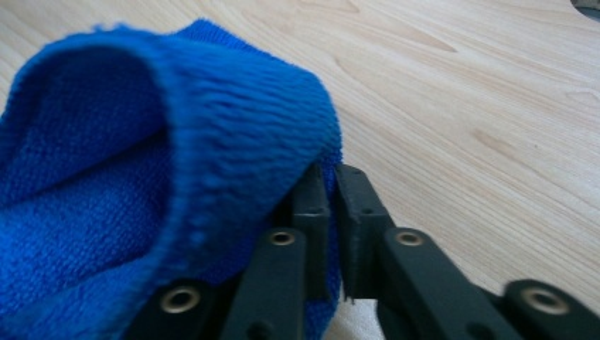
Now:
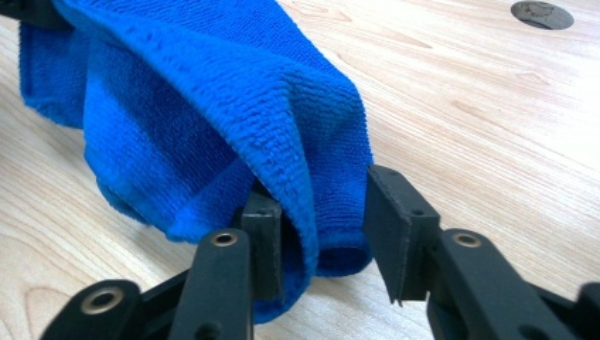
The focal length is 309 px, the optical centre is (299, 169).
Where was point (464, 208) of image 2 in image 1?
hidden
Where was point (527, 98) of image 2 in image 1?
[576, 129]
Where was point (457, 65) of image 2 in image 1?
[487, 78]
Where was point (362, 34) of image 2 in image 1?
[370, 31]
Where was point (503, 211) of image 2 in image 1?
hidden
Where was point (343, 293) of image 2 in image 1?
out of view
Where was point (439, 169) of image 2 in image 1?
[443, 230]
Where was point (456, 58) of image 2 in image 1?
[486, 68]
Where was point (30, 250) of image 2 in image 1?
out of view
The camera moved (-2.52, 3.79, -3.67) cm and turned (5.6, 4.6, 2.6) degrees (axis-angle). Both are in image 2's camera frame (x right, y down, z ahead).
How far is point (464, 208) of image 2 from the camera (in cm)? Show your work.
Same point in image 1: hidden, so can't triangulate
Depth ~ 16.0 cm
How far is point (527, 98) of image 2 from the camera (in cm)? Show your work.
Same point in image 1: (576, 129)
Lens distortion: small
Without the rotation = (576, 129) rotated by (-5.6, -4.6, -2.6) degrees = (531, 150)
Shift in y = 150 - 98 = 52 px
Pixels from centre = 150 - 169 = -19 px
Depth = (focal length * move down - pixels from centre * move ahead) / shift = (309 * 3.79 - (-19) * (-3.67)) / 52 = (1171.11 - 69.73) / 52 = 1101.38 / 52 = 21.2 cm
